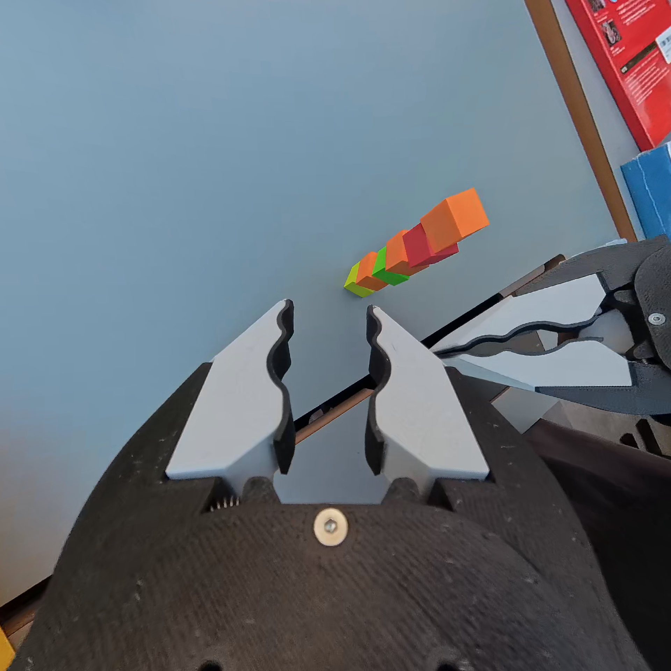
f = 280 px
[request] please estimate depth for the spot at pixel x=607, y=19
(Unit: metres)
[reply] 0.47
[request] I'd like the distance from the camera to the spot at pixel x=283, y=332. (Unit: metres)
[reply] 0.11
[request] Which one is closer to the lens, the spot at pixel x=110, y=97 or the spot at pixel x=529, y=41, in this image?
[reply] spot at pixel x=110, y=97
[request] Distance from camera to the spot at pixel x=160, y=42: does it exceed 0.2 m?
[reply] Yes
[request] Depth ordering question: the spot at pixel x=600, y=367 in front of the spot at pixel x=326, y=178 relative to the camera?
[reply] Yes
